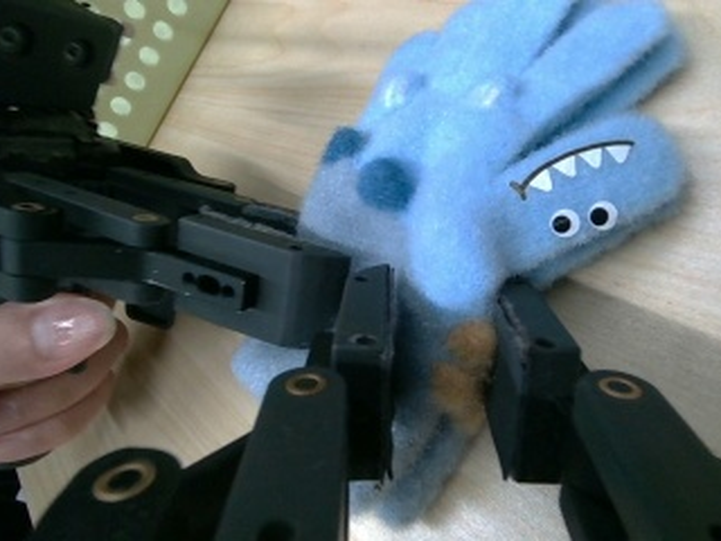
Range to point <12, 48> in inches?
5.4
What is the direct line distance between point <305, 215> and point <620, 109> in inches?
3.1
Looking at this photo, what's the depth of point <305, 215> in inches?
5.0
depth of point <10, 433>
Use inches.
6.5
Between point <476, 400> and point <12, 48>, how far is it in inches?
6.0
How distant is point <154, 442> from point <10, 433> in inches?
1.8
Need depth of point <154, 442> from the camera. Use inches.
7.4
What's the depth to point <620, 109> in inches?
4.2
